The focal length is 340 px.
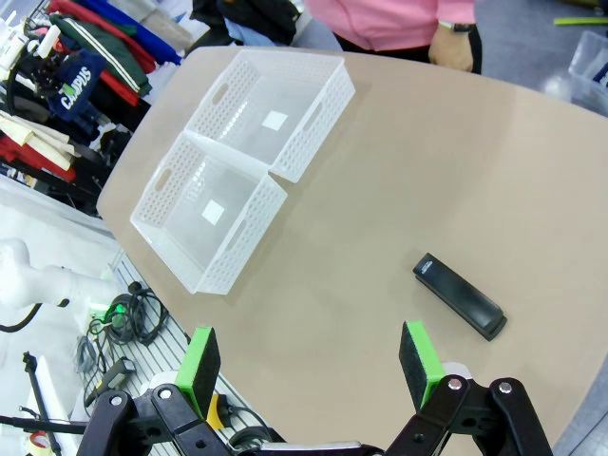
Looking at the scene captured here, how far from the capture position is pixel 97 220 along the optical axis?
86.44 inches

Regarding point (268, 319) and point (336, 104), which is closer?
point (268, 319)

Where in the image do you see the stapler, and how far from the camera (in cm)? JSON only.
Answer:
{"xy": [458, 295], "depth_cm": 33.6}

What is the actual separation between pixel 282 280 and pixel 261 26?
2.051 meters

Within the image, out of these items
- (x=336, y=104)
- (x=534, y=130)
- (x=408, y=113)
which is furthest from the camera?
(x=336, y=104)

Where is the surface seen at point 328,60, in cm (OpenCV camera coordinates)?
(3.8, -28.4, 51.3)

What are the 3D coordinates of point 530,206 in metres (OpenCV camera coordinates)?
(0.272, -0.034, 0.353)

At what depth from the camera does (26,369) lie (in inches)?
40.73

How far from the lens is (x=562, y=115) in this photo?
13.97 inches

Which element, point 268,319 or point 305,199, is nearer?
point 268,319

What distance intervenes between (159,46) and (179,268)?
1.786 meters

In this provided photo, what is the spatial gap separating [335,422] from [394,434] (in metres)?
0.078

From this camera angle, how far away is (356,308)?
428mm

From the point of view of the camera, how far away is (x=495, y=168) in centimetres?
39.0

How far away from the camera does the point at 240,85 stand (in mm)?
679

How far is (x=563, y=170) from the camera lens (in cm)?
33.9

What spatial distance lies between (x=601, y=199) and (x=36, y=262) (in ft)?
7.495

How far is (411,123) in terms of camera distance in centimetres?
47.5
